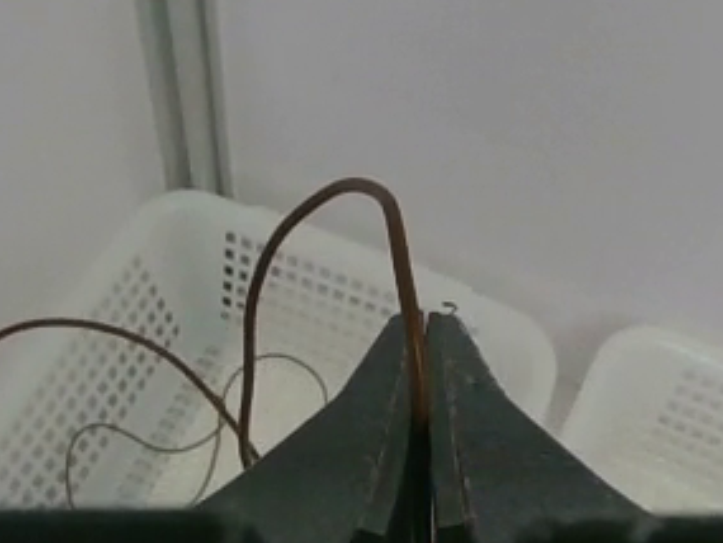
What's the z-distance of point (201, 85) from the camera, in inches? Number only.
22.1
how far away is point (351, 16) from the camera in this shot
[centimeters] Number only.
48.4
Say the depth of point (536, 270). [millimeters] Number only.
582
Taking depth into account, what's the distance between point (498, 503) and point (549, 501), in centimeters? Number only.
0.4
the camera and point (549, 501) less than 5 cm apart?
no
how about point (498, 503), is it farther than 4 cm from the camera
yes
